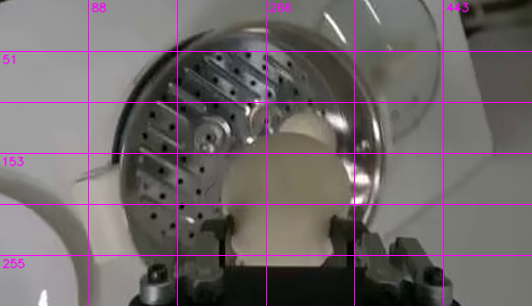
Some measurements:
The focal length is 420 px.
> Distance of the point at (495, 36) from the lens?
1657 millimetres
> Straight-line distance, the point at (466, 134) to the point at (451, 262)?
306 millimetres
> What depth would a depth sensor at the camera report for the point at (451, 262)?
670 millimetres
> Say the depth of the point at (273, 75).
496 millimetres
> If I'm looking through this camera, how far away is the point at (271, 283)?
157 millimetres
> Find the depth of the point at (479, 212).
752 millimetres
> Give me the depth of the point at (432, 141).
822 millimetres
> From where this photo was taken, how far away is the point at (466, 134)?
862 millimetres
